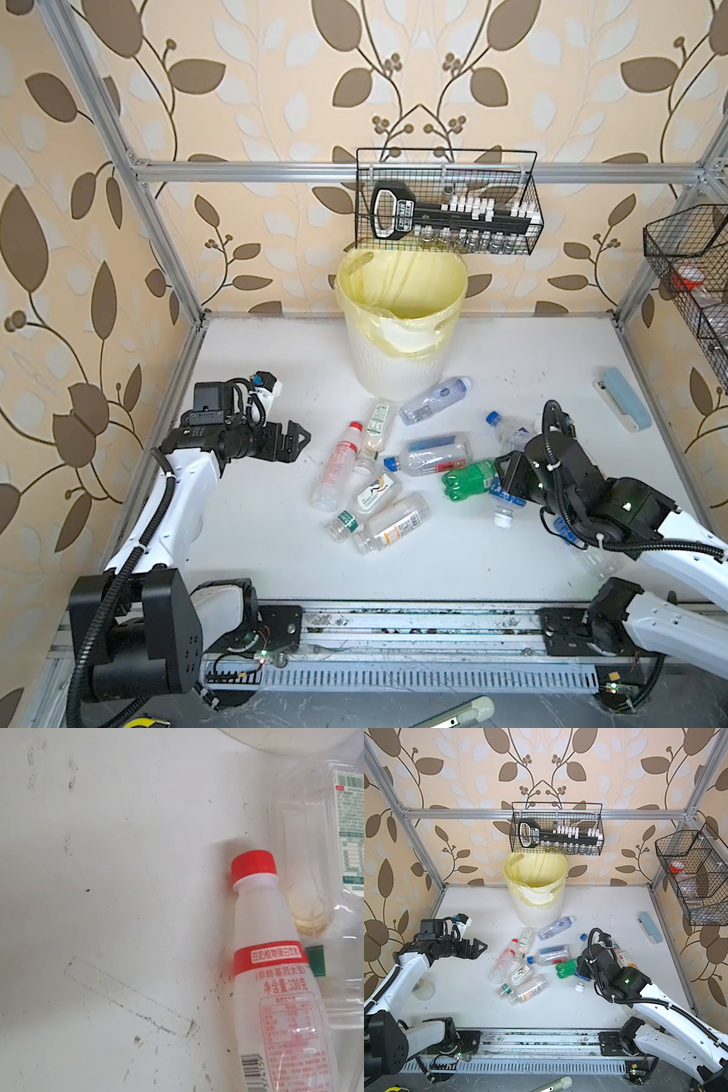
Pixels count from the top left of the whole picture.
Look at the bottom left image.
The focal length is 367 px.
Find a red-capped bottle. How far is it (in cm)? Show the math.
Location: (290, 1047)
Opposite edges: (239, 1058), (331, 1045)
Size in the image = √((331 - 239)² + (1058 - 1045)²) = 93 px
True size ≈ 5.0 cm
Depth = focal length × true size / size in the image = 367 × 5.0 / 93 = 19.7 cm
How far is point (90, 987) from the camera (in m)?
0.219
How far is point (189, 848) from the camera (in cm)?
25.6
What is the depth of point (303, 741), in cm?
28.1
